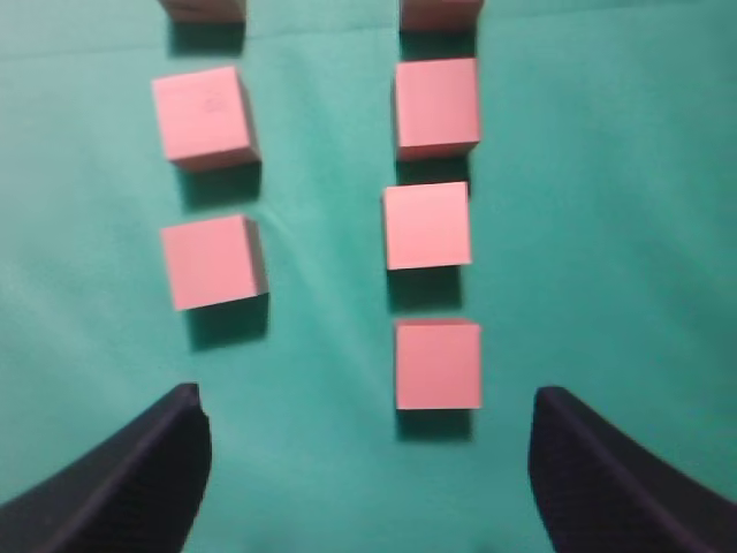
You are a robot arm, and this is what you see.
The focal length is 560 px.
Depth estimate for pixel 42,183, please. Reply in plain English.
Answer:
It's about 230 mm away.
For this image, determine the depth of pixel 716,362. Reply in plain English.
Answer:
Somewhere near 235 mm.
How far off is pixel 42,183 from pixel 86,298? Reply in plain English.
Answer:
Estimated: 50 mm.
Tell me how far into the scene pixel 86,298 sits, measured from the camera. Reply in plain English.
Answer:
It's about 230 mm away.
